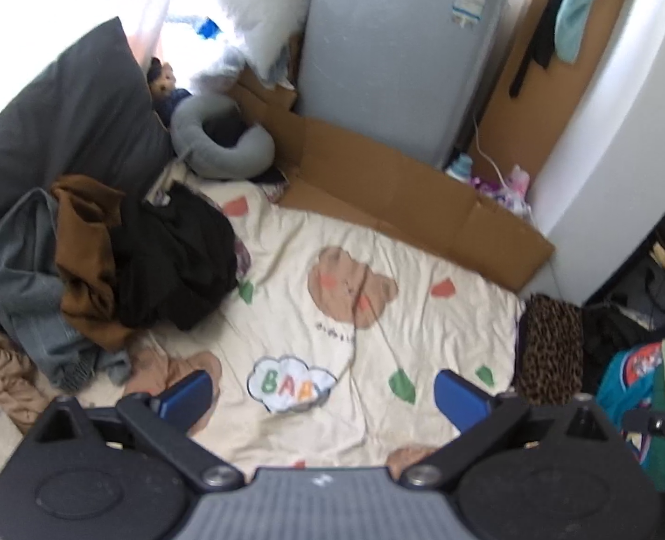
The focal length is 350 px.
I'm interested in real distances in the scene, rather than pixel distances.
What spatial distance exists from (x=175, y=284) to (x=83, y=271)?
0.173 m

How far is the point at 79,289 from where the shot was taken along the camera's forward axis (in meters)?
0.492

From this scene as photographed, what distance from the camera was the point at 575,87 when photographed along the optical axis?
2.293 ft

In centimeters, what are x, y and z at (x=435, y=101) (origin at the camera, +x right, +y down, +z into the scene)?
(25.4, -41.7, 74.0)

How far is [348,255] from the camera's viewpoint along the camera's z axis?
2.740ft

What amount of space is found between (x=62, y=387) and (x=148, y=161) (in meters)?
0.557

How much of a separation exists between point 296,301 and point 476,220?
489mm

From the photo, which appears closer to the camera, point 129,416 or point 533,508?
point 533,508

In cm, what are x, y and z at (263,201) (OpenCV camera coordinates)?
(-17.8, -17.9, 86.1)

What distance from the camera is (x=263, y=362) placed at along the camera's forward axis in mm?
624

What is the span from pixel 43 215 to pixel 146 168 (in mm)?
306

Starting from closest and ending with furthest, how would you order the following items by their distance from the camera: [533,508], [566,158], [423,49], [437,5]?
[533,508], [437,5], [423,49], [566,158]

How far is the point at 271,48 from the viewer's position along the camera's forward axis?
28.78 inches

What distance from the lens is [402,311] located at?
763mm

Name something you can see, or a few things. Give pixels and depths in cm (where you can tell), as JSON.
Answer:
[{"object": "grey-blue garment", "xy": [23, 272]}, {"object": "cream blanket", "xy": [419, 337], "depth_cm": 72.5}, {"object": "brown garment", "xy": [88, 253], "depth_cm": 47.9}, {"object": "grey ring cushion", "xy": [219, 143]}, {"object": "leopard-print cloth", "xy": [552, 351], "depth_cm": 66.6}, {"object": "black garment", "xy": [177, 262], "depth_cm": 58.2}]

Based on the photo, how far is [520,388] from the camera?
2.146 ft

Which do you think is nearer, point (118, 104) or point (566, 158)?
point (118, 104)

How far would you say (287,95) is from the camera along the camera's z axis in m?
0.846
